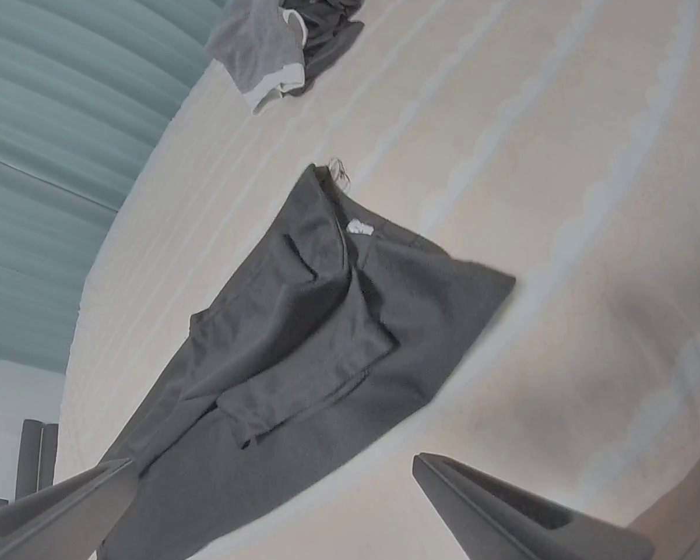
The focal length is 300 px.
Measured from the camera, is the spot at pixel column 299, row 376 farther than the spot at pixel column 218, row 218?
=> No
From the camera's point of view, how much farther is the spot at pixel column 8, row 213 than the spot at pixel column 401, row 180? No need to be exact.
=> ~69 cm
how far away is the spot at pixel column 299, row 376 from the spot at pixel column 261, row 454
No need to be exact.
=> ~7 cm
